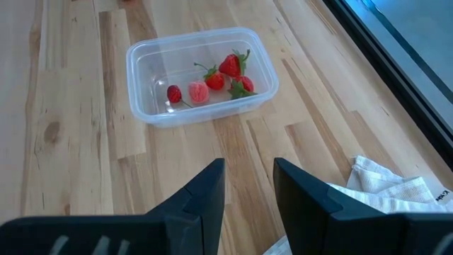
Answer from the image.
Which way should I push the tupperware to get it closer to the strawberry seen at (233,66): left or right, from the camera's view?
right
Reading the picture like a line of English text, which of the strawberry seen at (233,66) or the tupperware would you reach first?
the tupperware
